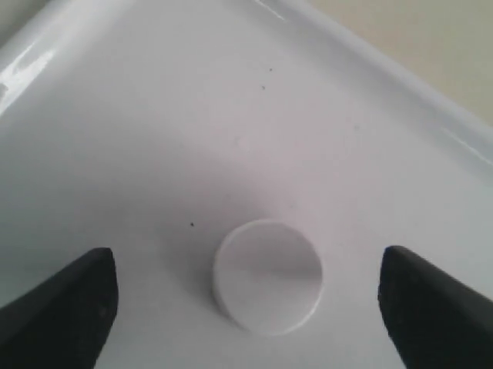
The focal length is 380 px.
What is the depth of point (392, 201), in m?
0.16
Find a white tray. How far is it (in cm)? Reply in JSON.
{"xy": [166, 115], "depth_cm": 16.1}
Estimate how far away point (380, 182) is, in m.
0.17
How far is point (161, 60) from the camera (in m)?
0.17
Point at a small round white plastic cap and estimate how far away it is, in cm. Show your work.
Position in the image: (267, 265)
Edges: (268, 220), (268, 334)
Size in the image = 334 - 220 = 114 px
Physical size ≈ 4.0 cm
Distance = focal length · physical size / size in the image = 380 · 4.0 / 114 = 13.3 cm
